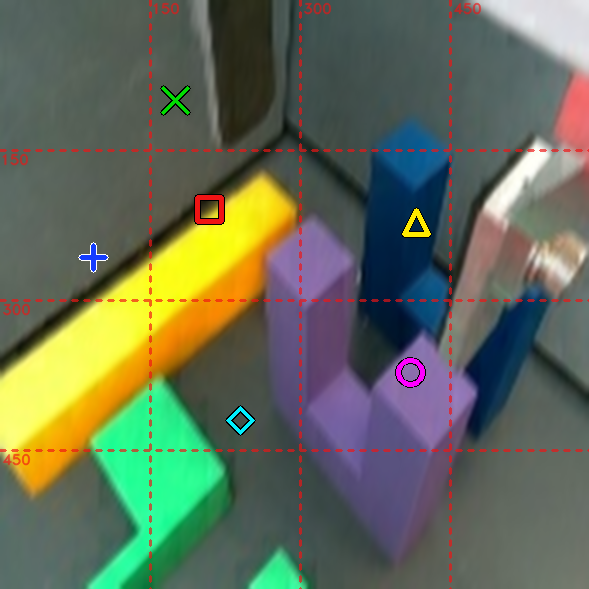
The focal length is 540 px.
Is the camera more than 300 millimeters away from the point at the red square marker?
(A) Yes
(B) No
A
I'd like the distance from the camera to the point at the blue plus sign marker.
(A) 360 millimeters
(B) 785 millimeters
A
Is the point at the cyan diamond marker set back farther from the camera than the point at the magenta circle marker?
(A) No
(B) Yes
B
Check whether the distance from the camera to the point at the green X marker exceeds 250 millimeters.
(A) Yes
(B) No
A
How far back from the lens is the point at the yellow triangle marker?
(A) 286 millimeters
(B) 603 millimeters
A
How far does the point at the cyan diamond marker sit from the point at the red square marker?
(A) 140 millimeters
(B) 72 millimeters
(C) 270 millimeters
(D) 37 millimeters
A
